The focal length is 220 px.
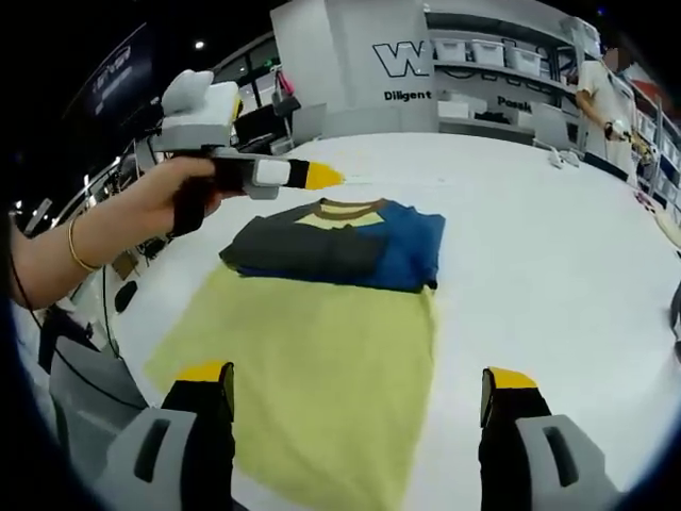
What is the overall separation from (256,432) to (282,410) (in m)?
0.036

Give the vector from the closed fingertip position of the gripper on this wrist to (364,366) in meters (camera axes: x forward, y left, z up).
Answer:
(0.062, 0.001, -0.036)

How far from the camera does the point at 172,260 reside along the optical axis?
1.390 feet

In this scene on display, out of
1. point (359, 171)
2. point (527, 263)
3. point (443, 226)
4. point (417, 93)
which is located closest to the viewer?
point (527, 263)

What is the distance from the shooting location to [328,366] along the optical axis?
7.70 inches

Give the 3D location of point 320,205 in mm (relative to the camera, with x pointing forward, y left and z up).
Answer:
(425, 63, 117)

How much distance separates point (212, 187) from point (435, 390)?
0.891 ft

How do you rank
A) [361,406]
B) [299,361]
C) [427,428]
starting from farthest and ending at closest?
[299,361], [361,406], [427,428]

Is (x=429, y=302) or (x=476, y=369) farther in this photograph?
(x=429, y=302)

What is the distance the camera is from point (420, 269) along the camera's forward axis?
0.821ft

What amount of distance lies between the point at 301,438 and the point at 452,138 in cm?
99.1

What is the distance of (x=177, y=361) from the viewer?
216 millimetres

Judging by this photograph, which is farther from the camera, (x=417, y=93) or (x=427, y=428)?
(x=417, y=93)

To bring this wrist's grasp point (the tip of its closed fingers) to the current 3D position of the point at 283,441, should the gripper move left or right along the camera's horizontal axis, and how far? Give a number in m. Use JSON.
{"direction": "left", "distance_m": 0.071}

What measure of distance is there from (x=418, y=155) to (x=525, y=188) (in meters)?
0.329

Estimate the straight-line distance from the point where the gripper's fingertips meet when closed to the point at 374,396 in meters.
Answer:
0.069

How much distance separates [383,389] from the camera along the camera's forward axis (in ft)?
0.560

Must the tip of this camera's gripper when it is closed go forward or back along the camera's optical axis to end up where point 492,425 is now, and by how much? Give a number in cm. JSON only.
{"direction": "back", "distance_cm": 7.0}

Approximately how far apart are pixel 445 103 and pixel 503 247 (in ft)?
6.242

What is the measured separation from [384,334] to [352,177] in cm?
43.1

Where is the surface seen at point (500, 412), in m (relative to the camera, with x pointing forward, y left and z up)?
(0.057, -0.055, -0.055)

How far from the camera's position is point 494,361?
164 mm

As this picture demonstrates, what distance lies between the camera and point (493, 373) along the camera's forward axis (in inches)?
3.29

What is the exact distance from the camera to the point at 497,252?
0.855 feet

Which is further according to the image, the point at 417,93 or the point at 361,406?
the point at 417,93

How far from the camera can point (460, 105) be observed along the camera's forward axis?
142.2cm

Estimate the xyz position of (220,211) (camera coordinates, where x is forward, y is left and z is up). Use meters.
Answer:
(0.565, 0.389, 0.161)
